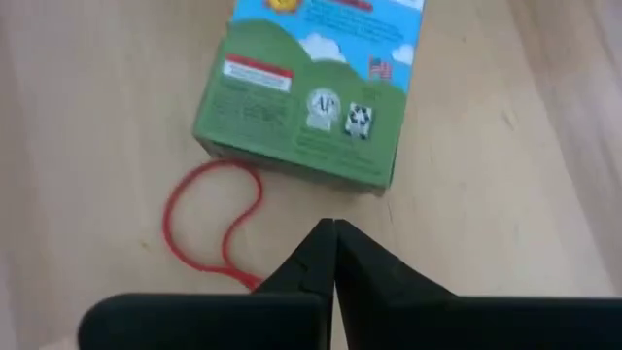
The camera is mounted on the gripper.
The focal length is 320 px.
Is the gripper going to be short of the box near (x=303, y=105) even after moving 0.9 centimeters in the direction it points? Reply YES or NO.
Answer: YES.
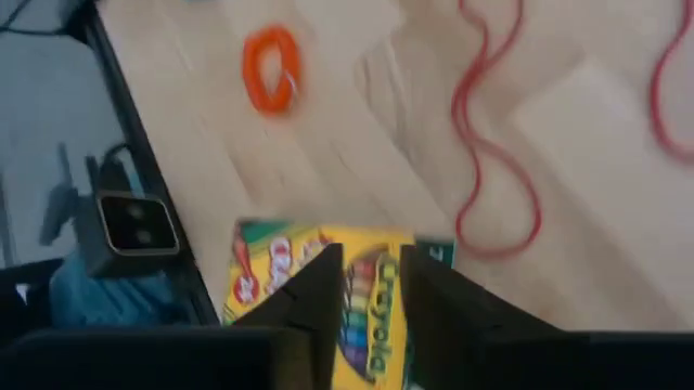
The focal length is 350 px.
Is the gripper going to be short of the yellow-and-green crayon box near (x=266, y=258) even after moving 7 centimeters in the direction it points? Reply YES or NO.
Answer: NO.
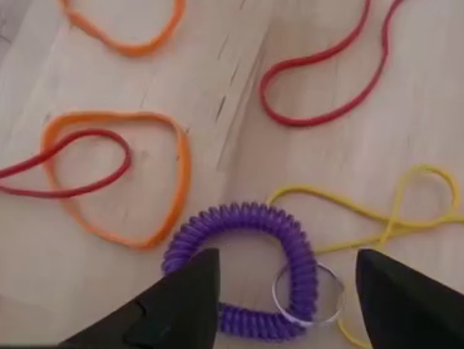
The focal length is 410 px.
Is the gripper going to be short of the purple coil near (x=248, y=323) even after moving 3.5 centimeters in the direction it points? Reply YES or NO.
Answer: NO.
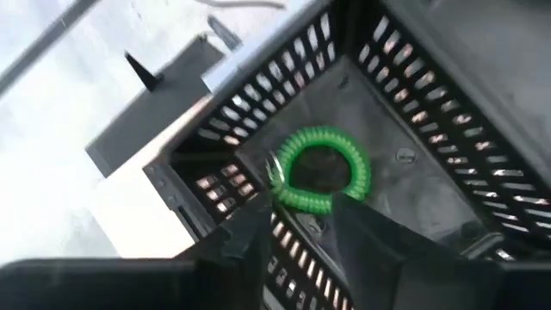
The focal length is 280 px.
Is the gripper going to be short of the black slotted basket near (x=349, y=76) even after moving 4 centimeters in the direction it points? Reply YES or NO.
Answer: YES.
